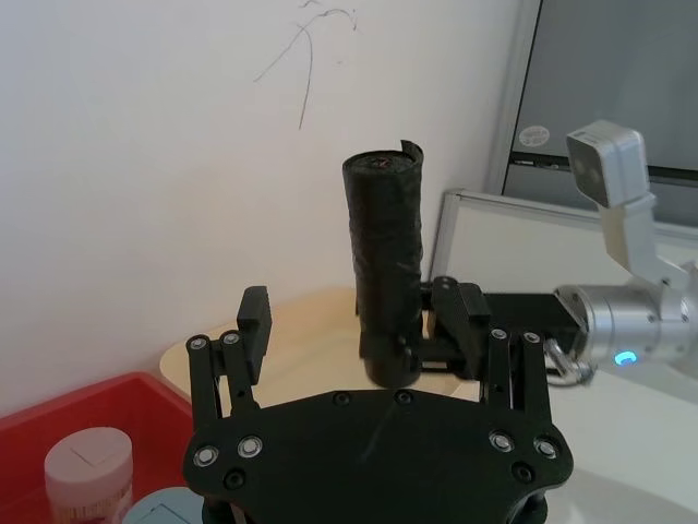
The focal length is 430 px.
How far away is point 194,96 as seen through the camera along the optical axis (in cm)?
40.3

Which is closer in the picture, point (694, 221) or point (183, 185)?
point (183, 185)

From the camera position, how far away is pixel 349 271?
0.714 m

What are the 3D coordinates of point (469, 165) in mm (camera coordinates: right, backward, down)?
(288, -1014, -232)

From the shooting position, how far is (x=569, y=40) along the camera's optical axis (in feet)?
3.235

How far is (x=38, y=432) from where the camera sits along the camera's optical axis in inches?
13.27

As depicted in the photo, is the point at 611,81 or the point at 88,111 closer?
the point at 88,111

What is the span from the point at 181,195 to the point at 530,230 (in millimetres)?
699

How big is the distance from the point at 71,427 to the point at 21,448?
0.116 feet

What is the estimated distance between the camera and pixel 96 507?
0.272 metres

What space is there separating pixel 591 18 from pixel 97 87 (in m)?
1.055

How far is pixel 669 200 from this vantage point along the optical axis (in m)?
0.898

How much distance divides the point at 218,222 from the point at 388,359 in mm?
283

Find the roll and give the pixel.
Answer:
(384, 251)

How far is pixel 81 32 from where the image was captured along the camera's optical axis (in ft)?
1.036

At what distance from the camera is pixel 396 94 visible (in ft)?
2.255

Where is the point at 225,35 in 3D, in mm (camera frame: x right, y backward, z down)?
(-119, -412, -220)

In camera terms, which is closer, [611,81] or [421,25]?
[421,25]
